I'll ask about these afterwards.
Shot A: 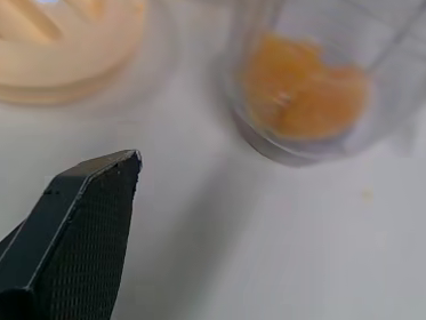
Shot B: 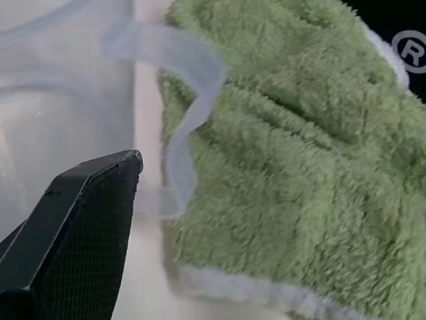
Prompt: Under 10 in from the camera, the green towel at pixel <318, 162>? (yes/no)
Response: yes

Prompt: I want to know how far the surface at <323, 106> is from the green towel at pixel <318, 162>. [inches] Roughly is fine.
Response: 1 in

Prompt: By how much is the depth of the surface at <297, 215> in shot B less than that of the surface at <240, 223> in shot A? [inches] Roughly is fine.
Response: 3 in

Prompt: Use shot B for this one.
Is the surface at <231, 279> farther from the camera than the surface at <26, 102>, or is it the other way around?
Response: the surface at <26, 102>

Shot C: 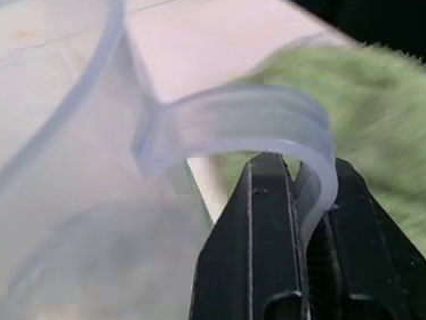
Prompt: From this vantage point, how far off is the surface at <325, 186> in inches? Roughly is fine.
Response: 3 in

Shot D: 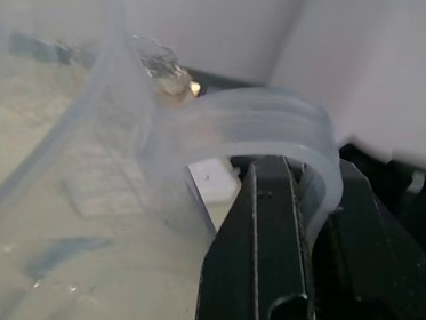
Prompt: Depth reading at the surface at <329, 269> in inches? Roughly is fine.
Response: 3 in

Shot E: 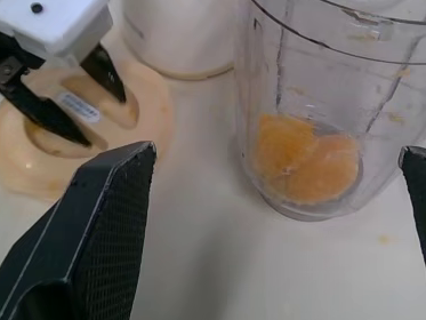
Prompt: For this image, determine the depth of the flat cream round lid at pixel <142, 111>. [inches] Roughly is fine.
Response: 14 in

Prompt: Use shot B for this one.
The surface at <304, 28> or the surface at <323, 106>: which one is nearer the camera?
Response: the surface at <323, 106>

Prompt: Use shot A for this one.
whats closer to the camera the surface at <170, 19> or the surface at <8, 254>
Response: the surface at <8, 254>

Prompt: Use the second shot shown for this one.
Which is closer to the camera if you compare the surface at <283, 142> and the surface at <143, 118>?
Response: the surface at <283, 142>

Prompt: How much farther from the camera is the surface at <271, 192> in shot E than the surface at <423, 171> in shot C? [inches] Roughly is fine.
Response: 6 in

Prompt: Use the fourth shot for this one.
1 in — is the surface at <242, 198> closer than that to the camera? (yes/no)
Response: no

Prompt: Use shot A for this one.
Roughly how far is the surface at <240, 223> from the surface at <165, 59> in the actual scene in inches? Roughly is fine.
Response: 5 in

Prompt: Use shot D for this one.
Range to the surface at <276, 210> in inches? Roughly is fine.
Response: 3 in

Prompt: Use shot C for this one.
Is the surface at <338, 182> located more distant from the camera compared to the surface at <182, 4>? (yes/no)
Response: no

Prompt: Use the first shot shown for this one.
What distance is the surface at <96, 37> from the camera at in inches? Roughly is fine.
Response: 11 in

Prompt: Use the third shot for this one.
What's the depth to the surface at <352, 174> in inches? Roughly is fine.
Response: 3 in

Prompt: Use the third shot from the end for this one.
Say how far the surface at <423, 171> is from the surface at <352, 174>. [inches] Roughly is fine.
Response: 2 in

